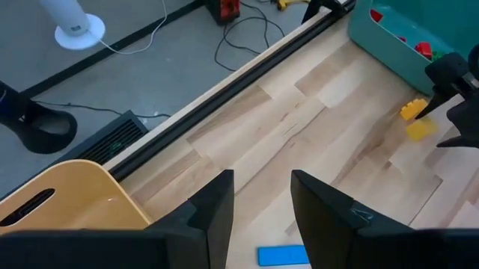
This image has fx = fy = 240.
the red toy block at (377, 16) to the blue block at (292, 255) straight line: 51.9 cm.
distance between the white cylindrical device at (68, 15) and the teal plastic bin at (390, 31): 162.8 cm.
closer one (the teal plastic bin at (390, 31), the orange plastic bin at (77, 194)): The orange plastic bin.
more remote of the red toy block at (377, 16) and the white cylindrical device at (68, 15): The white cylindrical device.
